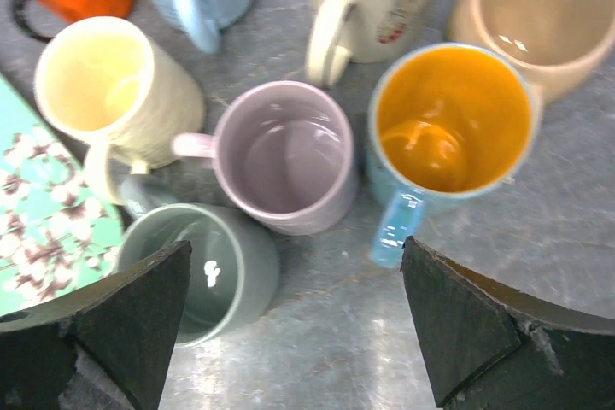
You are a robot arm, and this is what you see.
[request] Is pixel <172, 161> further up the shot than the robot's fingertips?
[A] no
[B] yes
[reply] [B] yes
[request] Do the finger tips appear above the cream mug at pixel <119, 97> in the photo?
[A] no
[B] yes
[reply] [A] no
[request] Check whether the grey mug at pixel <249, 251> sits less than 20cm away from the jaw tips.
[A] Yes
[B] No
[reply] [A] Yes
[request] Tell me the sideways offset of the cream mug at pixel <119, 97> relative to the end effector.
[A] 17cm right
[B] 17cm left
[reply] [B] 17cm left
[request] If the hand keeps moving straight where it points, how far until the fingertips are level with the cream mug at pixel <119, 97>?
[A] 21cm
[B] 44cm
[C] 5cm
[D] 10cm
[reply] [A] 21cm
